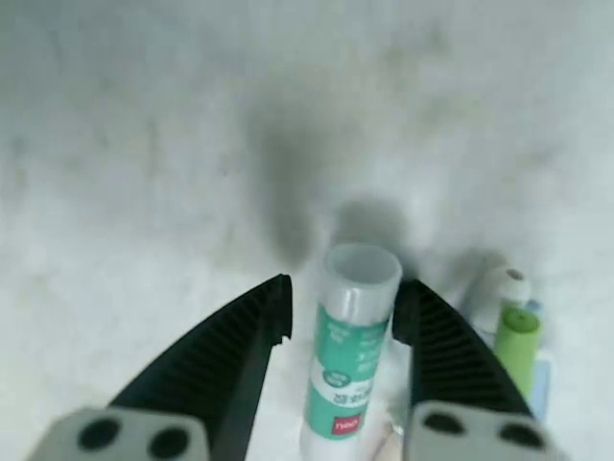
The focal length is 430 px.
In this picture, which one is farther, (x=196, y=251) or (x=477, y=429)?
(x=196, y=251)

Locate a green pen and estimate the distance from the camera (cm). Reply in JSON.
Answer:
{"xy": [518, 348], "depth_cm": 10.9}

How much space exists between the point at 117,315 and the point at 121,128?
0.237ft

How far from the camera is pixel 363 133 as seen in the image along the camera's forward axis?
102mm

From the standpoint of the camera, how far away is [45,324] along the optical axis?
164 mm

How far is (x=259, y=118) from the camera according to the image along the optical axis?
0.104m

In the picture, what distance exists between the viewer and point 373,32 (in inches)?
3.59

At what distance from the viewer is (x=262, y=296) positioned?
11.9 cm

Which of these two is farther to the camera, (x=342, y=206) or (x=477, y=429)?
(x=342, y=206)

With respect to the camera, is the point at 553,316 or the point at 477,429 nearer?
the point at 477,429

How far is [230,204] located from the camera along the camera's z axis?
0.388 ft

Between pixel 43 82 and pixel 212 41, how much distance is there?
0.049m

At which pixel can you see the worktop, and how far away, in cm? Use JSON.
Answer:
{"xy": [145, 145], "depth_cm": 11.4}

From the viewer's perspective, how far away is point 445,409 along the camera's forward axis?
78mm

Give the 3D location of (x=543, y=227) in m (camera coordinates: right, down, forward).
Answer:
(0.055, -0.001, 0.106)

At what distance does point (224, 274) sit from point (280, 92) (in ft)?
0.197

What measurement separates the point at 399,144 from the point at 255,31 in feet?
0.135

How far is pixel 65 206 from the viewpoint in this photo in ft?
0.427

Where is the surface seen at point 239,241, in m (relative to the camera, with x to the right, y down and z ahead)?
(-0.023, 0.003, 0.126)

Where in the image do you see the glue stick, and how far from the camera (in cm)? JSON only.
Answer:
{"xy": [349, 355], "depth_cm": 11.4}
